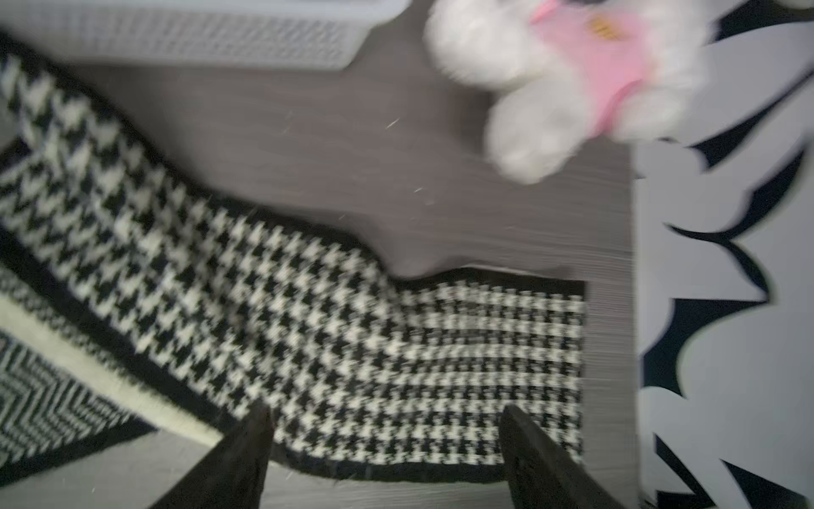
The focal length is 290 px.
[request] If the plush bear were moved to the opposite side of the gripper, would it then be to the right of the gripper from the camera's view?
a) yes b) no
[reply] b
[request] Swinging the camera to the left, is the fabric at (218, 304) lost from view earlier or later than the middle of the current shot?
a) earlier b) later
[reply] b
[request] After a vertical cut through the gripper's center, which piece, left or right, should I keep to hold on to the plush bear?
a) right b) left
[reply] a
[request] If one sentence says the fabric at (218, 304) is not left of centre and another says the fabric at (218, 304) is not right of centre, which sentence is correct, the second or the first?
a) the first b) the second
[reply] b
